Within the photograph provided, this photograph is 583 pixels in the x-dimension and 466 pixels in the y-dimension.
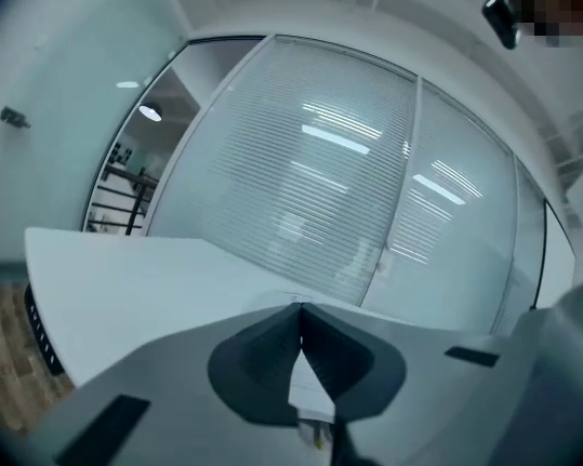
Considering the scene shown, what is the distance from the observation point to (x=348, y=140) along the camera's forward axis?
0.668 metres

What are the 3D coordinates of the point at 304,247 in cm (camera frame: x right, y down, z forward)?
(5.3, 5.8, 66.0)

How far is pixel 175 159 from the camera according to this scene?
70.7 centimetres

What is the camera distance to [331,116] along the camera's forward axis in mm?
678

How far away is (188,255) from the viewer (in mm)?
444

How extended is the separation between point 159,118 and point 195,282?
3.418 metres

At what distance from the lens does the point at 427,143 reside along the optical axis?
2.073 ft

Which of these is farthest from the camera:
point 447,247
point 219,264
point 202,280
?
point 447,247

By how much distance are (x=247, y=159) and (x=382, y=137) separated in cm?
66.3

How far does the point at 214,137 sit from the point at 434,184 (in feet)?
3.696

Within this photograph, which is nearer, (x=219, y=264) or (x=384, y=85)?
(x=219, y=264)

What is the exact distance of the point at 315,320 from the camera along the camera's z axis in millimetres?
96

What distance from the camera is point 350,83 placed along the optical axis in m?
0.681

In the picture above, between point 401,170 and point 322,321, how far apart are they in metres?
0.820

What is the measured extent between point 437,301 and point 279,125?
1155mm

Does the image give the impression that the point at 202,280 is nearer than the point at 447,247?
Yes

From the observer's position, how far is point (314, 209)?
665mm

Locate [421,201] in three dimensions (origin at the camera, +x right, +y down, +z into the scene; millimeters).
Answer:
(605, -139, 628)

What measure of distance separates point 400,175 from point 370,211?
0.242 m

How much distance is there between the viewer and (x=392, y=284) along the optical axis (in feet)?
2.051

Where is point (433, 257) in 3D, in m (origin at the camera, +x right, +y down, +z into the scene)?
(0.660, 0.127, 0.615)

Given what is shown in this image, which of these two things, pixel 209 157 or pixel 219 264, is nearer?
pixel 219 264

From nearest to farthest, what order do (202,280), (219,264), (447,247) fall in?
(202,280) → (219,264) → (447,247)
